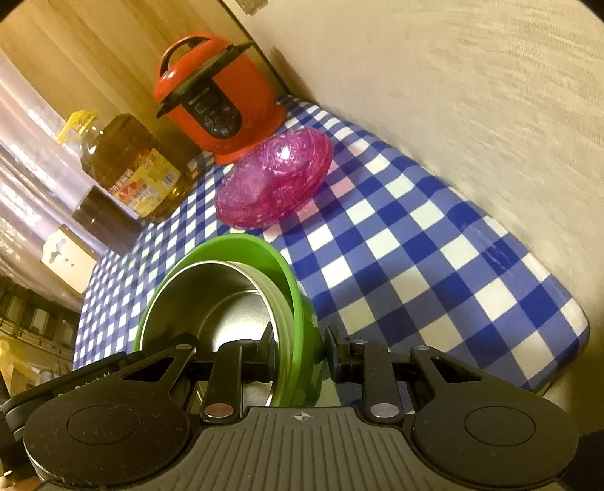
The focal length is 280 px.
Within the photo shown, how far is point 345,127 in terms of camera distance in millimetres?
412

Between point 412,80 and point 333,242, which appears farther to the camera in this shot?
point 333,242

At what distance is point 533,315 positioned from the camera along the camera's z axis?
15.8cm

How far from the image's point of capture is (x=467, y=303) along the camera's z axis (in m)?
0.20

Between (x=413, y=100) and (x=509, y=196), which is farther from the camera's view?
(x=413, y=100)

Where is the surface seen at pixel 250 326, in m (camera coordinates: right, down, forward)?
(-0.031, 0.040, 0.170)

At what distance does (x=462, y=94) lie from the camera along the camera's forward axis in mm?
154

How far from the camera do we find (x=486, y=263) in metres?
0.20

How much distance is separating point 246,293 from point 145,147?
0.52 metres

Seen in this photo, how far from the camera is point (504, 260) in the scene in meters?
0.19

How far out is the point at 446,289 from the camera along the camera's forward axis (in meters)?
0.21

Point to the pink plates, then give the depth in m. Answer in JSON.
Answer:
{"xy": [276, 181], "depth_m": 0.417}

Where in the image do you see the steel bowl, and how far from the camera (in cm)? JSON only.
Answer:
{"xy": [211, 302], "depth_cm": 18.0}

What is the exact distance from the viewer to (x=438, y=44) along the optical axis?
0.13 m

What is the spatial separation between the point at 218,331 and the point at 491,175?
0.24m

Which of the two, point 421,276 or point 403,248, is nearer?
point 421,276

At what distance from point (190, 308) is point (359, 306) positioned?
0.14 metres

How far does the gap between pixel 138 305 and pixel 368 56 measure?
21.45 inches

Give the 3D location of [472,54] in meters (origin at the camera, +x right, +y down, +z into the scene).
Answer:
(0.106, -0.128, 0.114)
